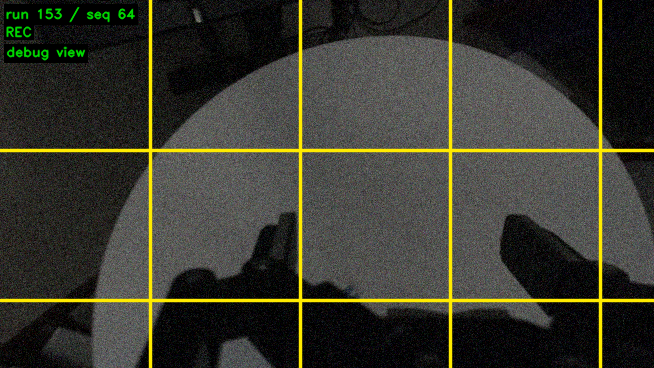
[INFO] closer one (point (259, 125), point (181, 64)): Point (259, 125).
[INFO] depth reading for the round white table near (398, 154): 564 millimeters.
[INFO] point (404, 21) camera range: 1342 millimeters.
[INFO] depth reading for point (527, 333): 91 millimeters.
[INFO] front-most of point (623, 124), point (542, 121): Point (542, 121).
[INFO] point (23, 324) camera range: 1238 millimeters.
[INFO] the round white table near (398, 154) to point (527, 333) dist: 484 millimeters.
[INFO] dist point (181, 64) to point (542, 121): 1073 millimeters.
